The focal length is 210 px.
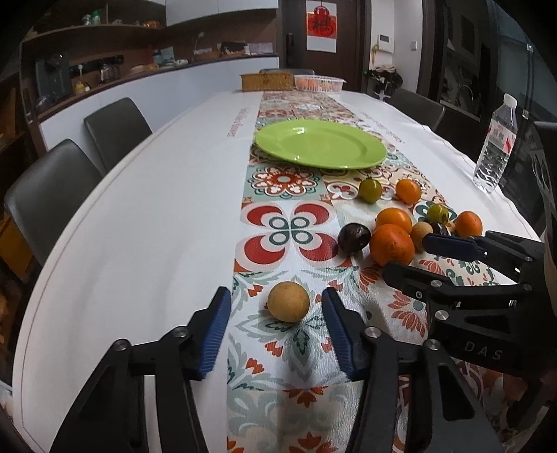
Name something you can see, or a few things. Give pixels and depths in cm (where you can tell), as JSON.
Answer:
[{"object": "white basket", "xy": [319, 84], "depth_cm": 81.9}, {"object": "green plate", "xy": [320, 150], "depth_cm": 32.1}, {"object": "water bottle", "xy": [496, 146]}, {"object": "woven box", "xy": [266, 82], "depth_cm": 84.4}, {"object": "round tan fruit", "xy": [289, 301], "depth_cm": 13.0}]

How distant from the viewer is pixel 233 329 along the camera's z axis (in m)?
0.137

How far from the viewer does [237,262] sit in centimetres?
17.8

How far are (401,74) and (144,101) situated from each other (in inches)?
90.50

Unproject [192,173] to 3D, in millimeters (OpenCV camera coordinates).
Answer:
(-123, -93, 289)

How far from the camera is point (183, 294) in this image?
156mm

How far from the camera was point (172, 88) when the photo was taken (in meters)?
1.271

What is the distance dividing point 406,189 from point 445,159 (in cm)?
30.2

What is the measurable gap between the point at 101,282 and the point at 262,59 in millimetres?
2054

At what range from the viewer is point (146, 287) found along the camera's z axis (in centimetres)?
15.9

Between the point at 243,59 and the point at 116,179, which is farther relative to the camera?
the point at 243,59

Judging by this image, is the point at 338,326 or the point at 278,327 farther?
the point at 278,327

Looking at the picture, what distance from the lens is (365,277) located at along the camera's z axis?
163 millimetres

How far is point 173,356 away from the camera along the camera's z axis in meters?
0.061

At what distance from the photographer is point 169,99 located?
1270 mm

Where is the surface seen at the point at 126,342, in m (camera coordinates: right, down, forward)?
(-0.062, 0.044, 0.065)

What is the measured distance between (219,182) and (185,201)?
0.053 m

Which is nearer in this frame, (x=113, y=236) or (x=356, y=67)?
(x=113, y=236)
